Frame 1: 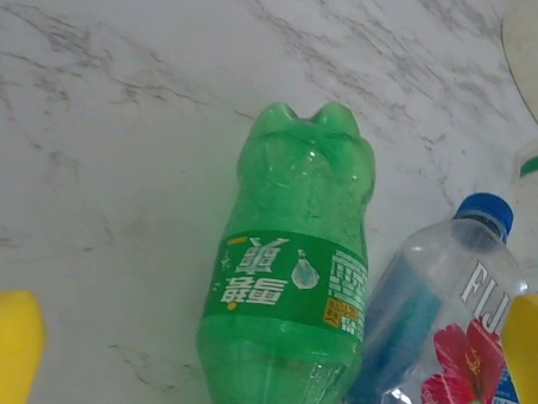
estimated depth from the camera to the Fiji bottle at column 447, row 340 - 19.2 cm
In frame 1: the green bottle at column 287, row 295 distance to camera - 15.4 cm
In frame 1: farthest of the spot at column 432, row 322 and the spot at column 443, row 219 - The spot at column 443, row 219
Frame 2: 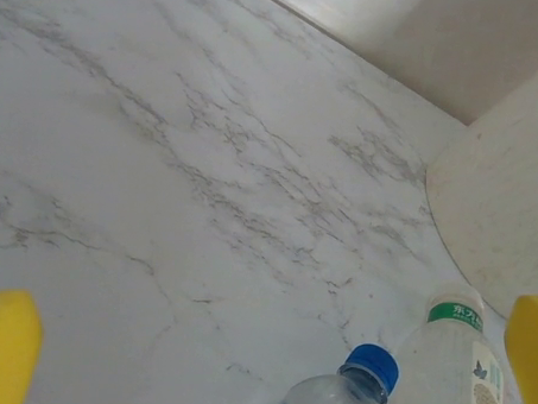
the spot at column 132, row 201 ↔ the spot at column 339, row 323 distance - 16.4 cm
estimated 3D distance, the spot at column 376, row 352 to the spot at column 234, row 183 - 14.6 cm
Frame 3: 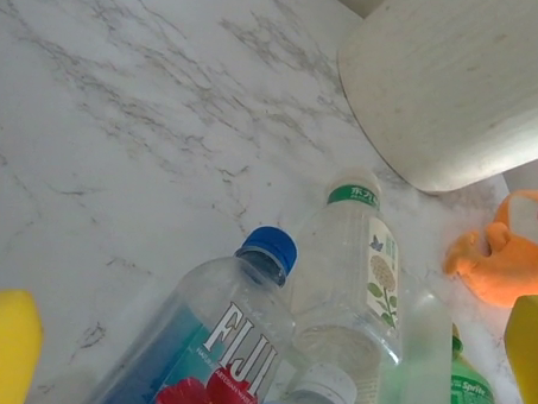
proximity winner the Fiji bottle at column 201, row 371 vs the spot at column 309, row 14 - The Fiji bottle at column 201, row 371
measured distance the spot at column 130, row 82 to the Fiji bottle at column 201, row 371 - 18.6 cm
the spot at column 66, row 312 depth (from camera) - 21.0 cm
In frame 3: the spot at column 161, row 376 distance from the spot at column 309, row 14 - 43.4 cm
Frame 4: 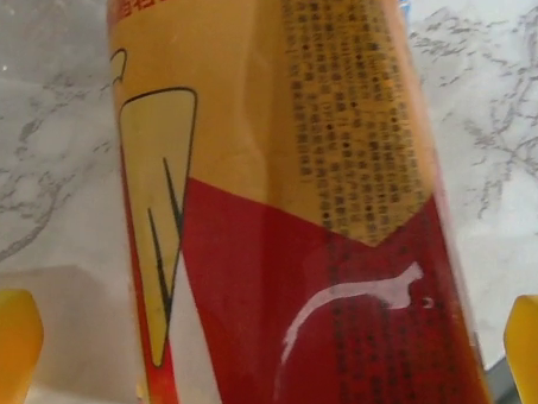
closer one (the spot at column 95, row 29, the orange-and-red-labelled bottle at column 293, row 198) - The orange-and-red-labelled bottle at column 293, row 198
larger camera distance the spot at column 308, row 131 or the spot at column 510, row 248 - The spot at column 510, row 248
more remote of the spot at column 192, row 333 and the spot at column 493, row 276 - The spot at column 493, row 276
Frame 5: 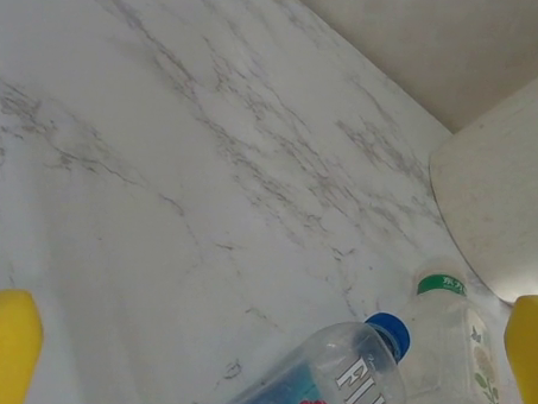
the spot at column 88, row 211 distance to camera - 23.4 cm
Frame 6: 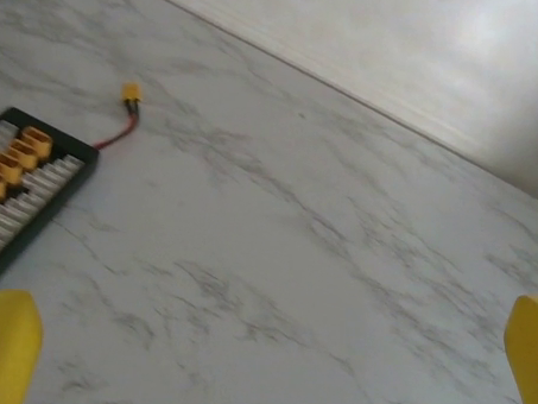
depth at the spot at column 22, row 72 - 35.2 cm
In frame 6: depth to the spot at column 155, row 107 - 39.4 cm
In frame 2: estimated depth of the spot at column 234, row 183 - 33.6 cm
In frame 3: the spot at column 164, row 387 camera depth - 17.1 cm
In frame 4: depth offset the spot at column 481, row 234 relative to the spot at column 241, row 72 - 7.8 cm
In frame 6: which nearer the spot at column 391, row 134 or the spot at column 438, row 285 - The spot at column 438, row 285
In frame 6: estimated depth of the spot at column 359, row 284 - 35.7 cm
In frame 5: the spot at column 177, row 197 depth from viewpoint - 27.6 cm
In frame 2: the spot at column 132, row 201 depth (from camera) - 28.1 cm
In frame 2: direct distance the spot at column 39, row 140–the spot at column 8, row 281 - 8.5 cm
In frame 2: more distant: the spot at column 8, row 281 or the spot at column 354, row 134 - The spot at column 354, row 134
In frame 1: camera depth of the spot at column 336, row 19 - 31.6 cm
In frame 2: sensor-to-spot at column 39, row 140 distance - 26.5 cm
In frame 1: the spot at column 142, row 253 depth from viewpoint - 19.3 cm
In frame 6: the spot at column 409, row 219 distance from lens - 44.3 cm
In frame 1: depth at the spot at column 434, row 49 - 37.0 cm
